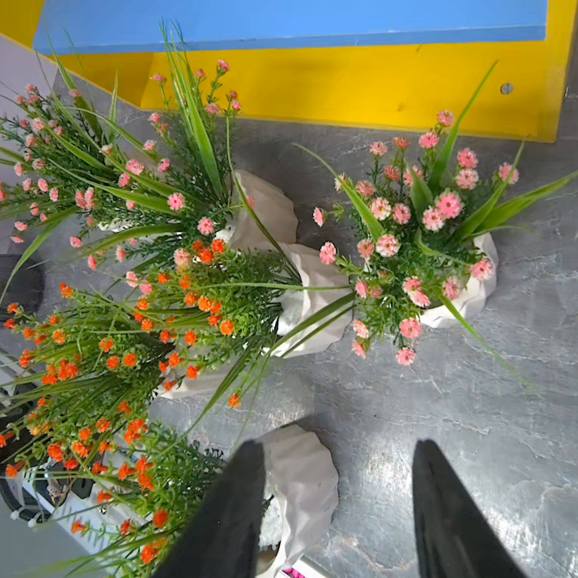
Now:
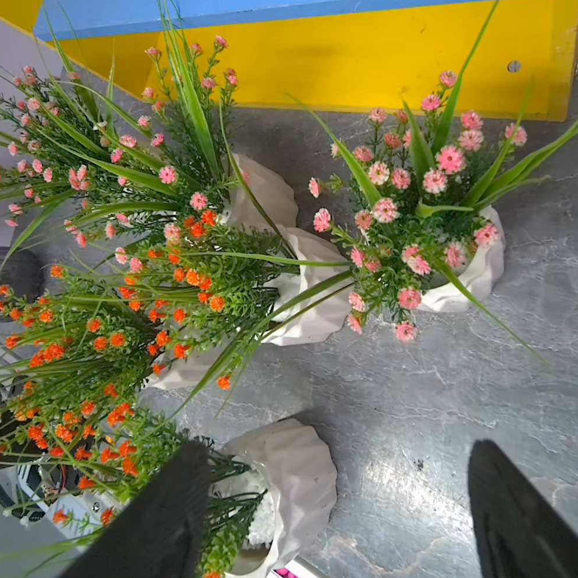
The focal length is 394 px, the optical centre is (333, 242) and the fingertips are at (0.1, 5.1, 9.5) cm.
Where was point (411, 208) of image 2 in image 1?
[410, 237]
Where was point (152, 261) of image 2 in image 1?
[162, 284]
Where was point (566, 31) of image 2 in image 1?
[555, 69]
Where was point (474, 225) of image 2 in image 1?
[470, 257]
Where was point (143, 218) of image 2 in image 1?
[151, 240]
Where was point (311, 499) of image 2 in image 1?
[315, 504]
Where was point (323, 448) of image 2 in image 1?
[325, 453]
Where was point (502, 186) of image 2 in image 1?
[495, 223]
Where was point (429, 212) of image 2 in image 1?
[427, 251]
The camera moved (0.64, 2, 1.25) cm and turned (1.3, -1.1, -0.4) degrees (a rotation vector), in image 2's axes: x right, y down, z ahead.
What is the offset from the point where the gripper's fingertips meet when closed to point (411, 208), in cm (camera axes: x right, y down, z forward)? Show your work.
In image 1: (410, 237)
Lens distortion: small
Without the rotation = (410, 237) rotated by (-1.3, 1.1, 0.4) degrees = (418, 247)
Shift in y = 247 - 208 = 39 px
Pixels from centre = 247 - 242 = 5 px
Depth = (focal length × move down - pixels from centre × move ahead) / shift = (394 × 2 - 5 × 1.25) / 39 = (788 - 6.25) / 39 = 781.75 / 39 = 20.0 cm
Right of the camera = (x - centre x) × depth / focal length = (411 - 333) × 20.0 / 394 = 4.0 cm
Down from the camera = (y - centre y) × depth / focal length = (208 - 242) × 20.0 / 394 = -1.7 cm
Offset = (right, down, depth) - fingertips = (4.0, -1.7, 20.0) - (0.1, 5.1, 9.5) = (3.9, -6.8, 10.5) cm
If I closed now, would that point be between the fingertips? no
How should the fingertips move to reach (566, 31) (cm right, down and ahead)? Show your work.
In image 1: (555, 69)
Lens distortion: small
Without the rotation = (555, 69) rotated by (-1.3, 1.1, 0.4) degrees = (564, 79)
Shift in y = 79 - 31 = 48 px
Pixels from centre = 79 - 242 = -163 px
Depth = (focal length × move down - pixels from centre × move ahead) / shift = (394 × 2 - (-163) × 1.25) / 48 = (788 - (-203.75)) / 48 = 991.75 / 48 = 20.7 cm
Right of the camera ≈ 12.2 cm
Down from the camera ≈ -10.3 cm
Offset = (right, down, depth) - fingertips = (12.2, -10.3, 20.7) - (0.1, 5.1, 9.5) = (12.1, -15.4, 11.2) cm
If I closed now, would that point be between the fingertips? no
